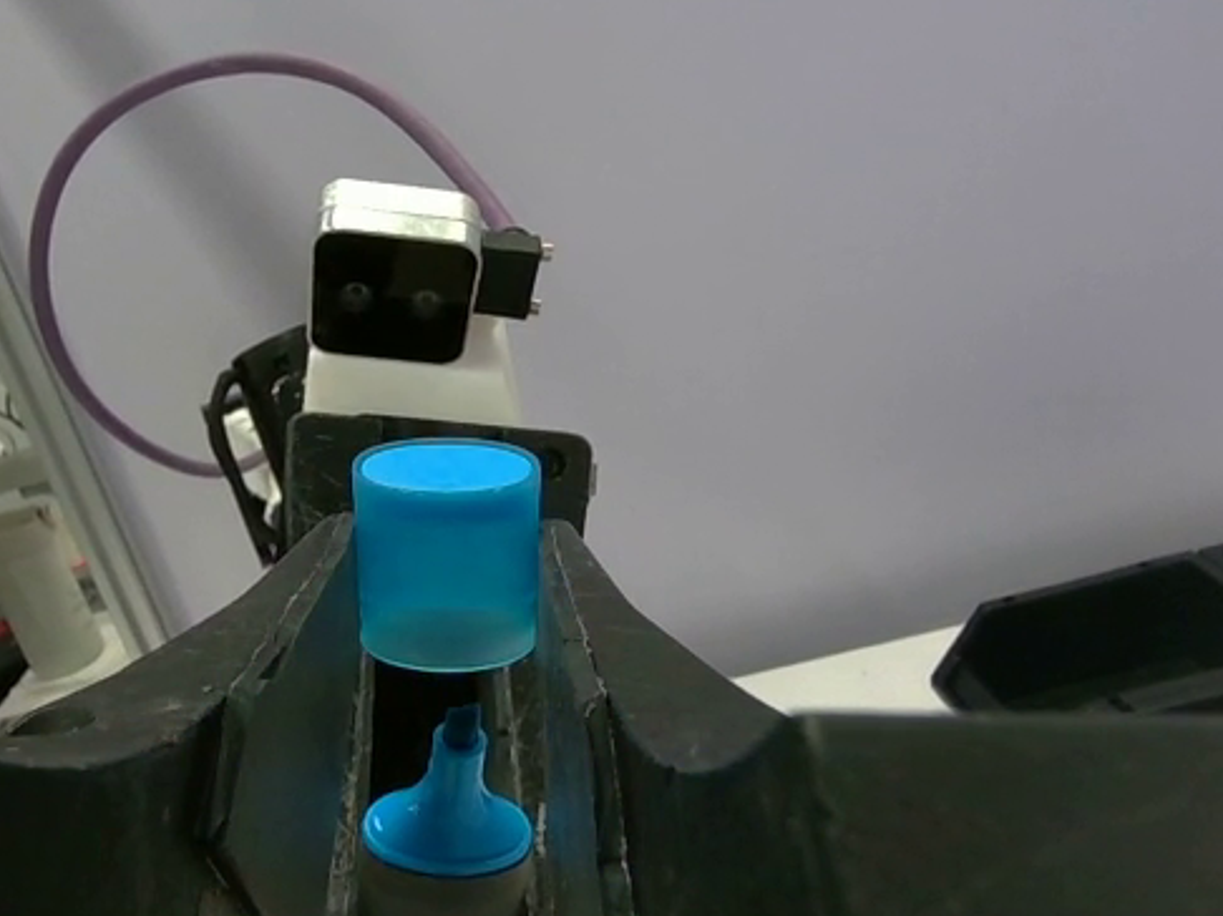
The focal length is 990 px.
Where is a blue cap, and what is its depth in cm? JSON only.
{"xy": [449, 512], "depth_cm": 12.2}
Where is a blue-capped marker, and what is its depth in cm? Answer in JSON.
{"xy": [444, 871], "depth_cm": 15.5}
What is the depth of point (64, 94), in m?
0.667
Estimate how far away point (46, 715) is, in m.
0.075
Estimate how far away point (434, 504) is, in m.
0.122
